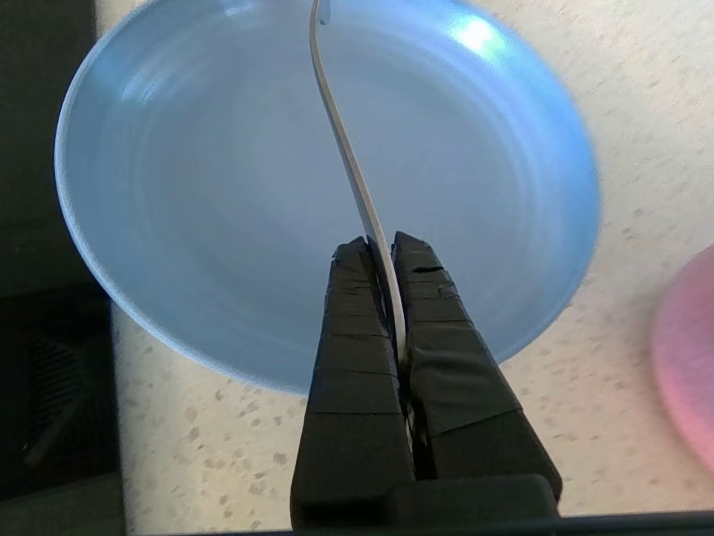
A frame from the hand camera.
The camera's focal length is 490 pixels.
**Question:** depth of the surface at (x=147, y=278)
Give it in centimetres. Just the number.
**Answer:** 15.8

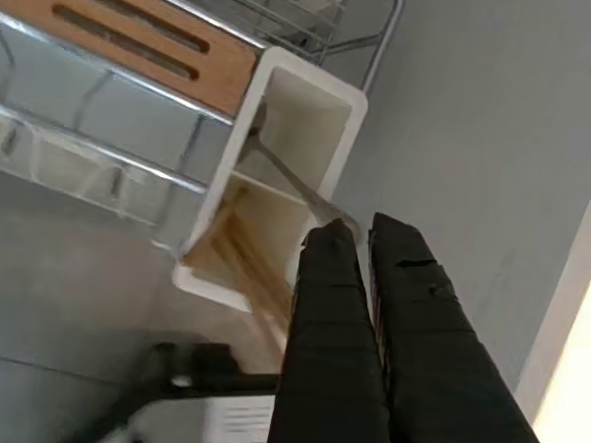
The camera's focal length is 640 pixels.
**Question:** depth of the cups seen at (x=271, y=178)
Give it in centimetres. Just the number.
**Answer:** 44.3

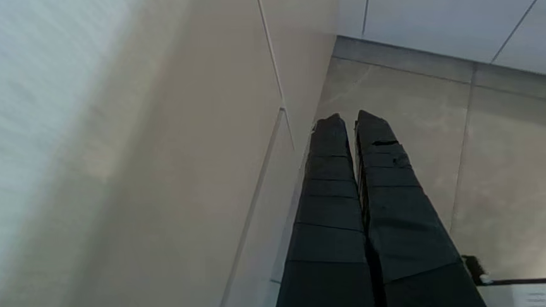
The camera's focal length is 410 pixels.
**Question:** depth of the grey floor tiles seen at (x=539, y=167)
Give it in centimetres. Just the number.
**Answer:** 93.6

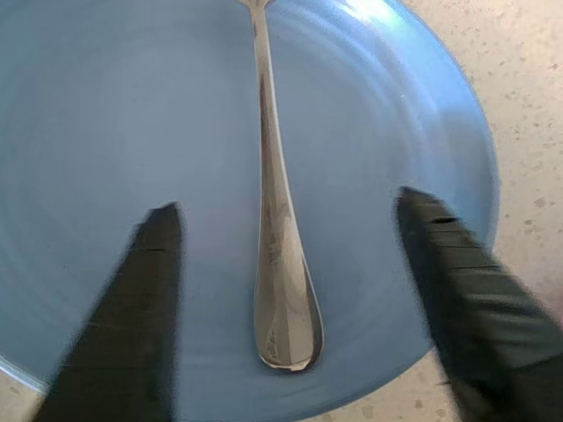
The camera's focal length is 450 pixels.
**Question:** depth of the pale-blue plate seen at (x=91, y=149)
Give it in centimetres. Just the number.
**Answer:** 16.2

